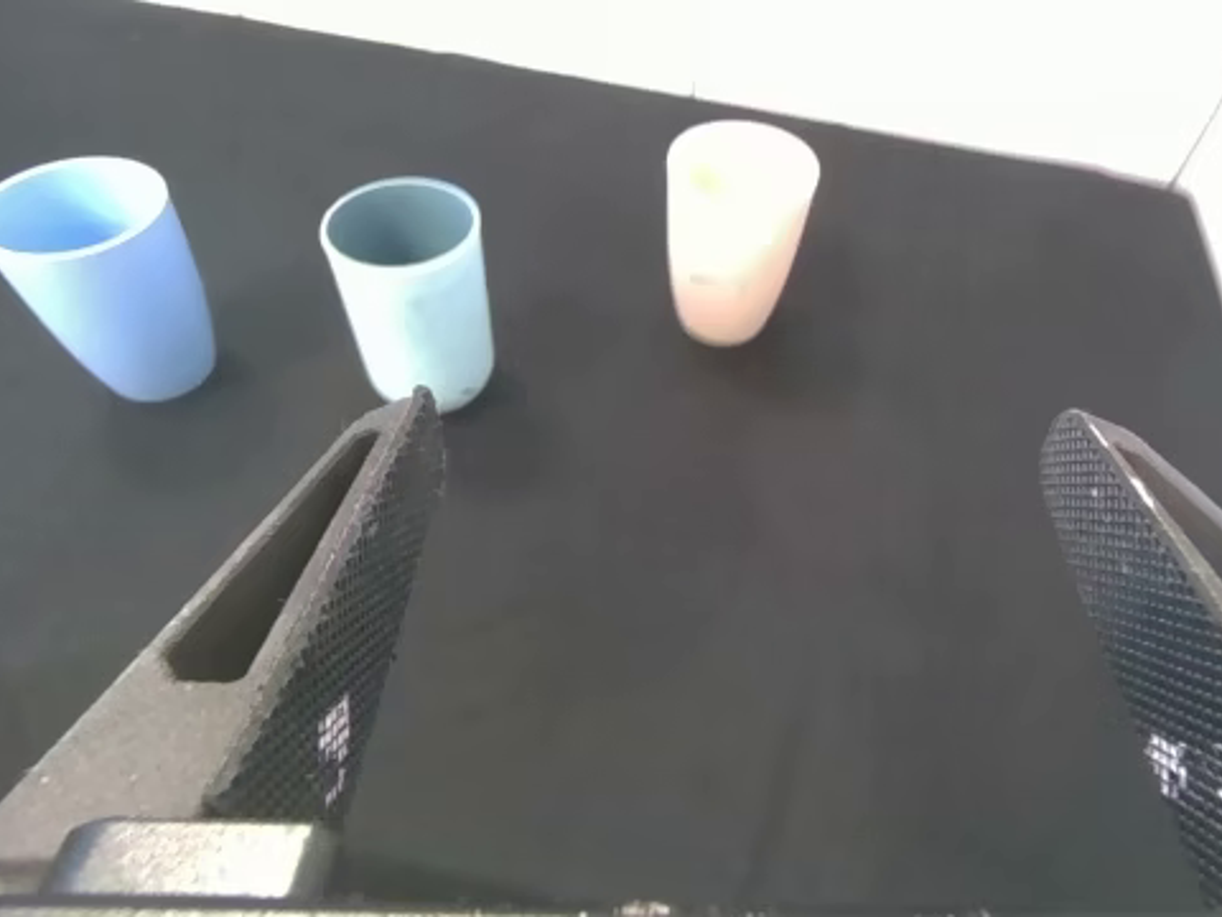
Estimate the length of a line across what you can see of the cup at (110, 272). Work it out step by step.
True size ≈ 7.8 cm
Endpoints: (45, 327), (176, 218)
Size in the image = √((176 − 45)² + (327 − 218)²) = 170 px
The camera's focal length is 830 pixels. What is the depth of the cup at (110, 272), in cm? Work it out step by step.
Depth = focal length × true size ÷ size in the image = 830 × 7.8 ÷ 170 = 38.1 cm
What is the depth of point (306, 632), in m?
0.09
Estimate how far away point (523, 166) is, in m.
0.59
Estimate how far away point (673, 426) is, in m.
0.45
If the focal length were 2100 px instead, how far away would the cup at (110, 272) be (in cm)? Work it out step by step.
Depth = focal length × true size ÷ size in the image = 2100 × 7.8 ÷ 170 = 96.4 cm
